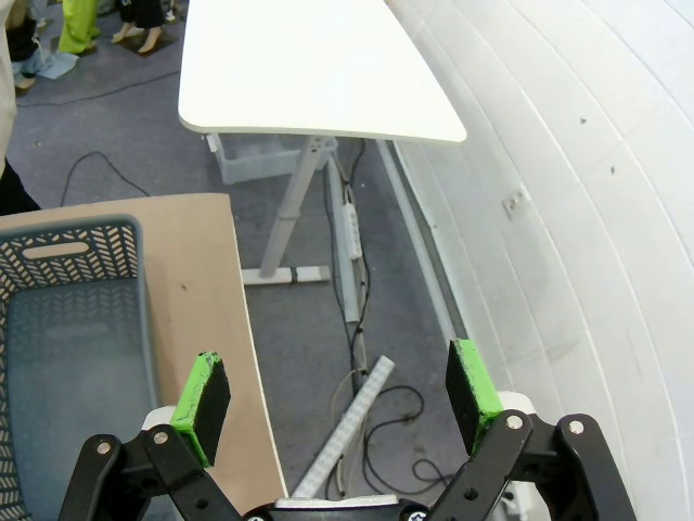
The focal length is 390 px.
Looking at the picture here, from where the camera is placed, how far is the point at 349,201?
174.7 cm

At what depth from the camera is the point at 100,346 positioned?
0.389m

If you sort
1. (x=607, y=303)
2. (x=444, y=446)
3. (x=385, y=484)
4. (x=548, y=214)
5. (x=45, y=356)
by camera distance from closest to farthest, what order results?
(x=45, y=356) < (x=607, y=303) < (x=548, y=214) < (x=385, y=484) < (x=444, y=446)

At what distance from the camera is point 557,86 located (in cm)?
101.9

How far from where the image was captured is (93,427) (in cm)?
34.8

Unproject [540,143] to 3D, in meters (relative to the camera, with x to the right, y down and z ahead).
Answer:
(0.629, -0.412, 1.134)

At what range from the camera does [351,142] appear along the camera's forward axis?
6.401 ft

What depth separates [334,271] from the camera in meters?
1.591

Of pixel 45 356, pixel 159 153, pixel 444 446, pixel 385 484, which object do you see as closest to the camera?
pixel 45 356

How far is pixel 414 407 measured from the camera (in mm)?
1429

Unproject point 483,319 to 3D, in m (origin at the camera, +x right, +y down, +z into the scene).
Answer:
(0.539, 0.195, 1.499)

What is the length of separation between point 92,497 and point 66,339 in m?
0.415

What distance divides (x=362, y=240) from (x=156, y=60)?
157.2 centimetres

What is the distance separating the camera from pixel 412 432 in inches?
54.29

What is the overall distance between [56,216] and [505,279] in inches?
53.37

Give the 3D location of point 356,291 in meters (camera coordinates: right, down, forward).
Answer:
(0.035, 0.084, 1.575)

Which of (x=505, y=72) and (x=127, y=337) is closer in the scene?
(x=127, y=337)

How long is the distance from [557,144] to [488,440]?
1.247m

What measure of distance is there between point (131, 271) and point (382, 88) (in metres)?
0.628

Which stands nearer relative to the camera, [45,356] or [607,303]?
[45,356]

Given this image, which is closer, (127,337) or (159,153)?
(127,337)

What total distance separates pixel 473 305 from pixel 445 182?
0.535 meters

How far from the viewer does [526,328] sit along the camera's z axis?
1284mm
